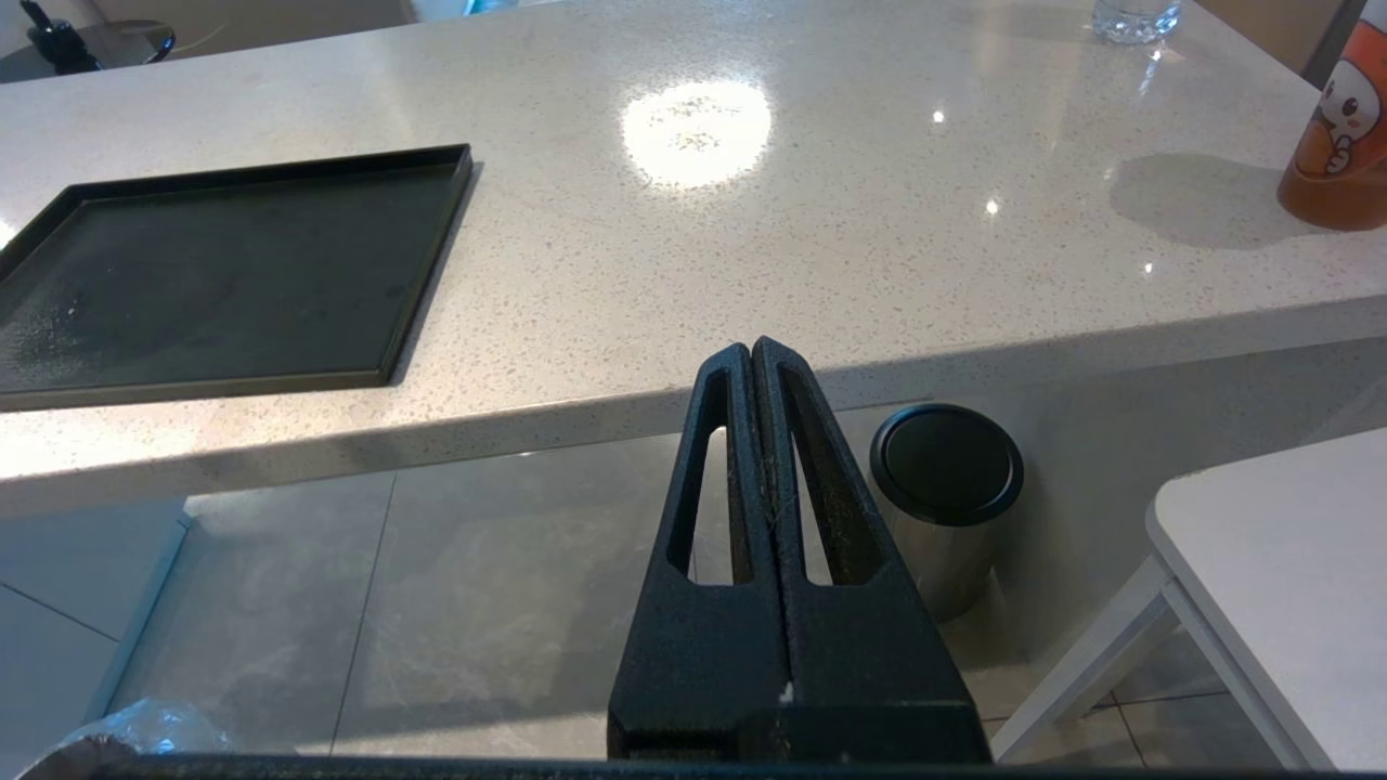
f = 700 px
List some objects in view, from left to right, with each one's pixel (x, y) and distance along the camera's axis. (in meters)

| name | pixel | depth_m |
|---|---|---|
| black rectangular tray | [310, 275] | 0.480 |
| trash can | [942, 473] | 0.932 |
| white stool | [1274, 566] | 0.403 |

